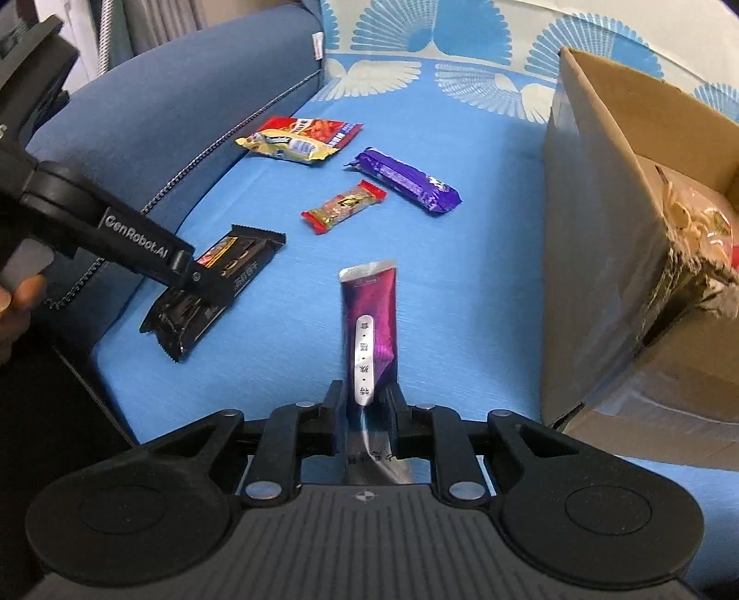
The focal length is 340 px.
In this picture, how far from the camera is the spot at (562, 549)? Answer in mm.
37

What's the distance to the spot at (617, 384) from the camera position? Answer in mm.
102

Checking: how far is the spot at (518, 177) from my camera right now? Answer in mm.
307

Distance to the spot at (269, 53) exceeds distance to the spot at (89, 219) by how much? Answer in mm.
270

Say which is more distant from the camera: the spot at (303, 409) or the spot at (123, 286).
spot at (123, 286)

